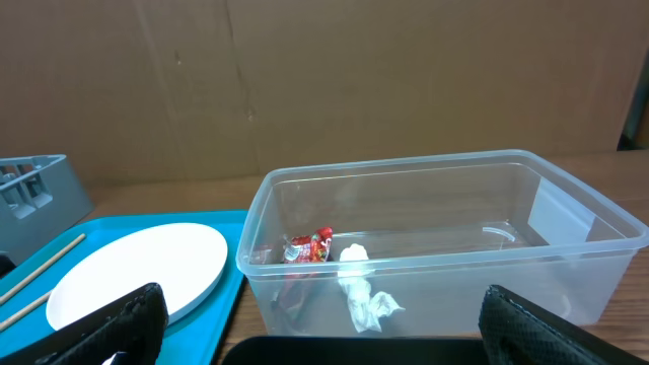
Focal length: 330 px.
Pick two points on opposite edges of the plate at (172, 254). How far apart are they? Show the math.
Physical size: about 18.0 cm
Edge pixels: (63, 278), (221, 271)
Size in the image = sqrt((221 - 63)^2 + (278 - 271)^2) = 158 px
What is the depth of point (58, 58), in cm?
56.1
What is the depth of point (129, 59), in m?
0.559
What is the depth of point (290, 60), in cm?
55.5
